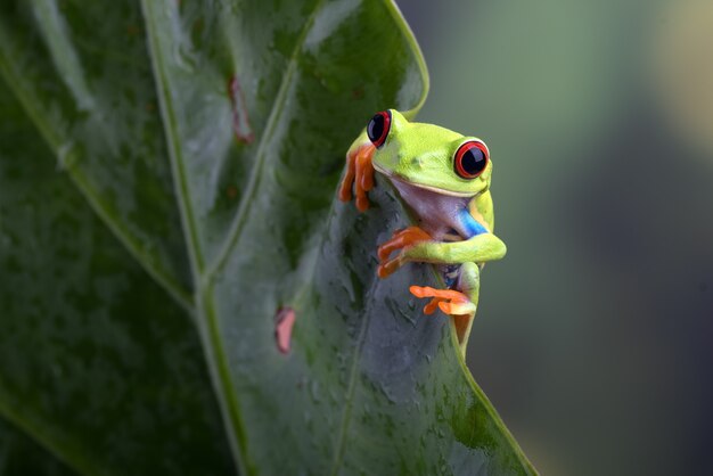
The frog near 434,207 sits 21.2cm from the camera.
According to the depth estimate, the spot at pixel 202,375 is 22.3cm from the camera.
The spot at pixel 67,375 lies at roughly 22.2cm from the camera.
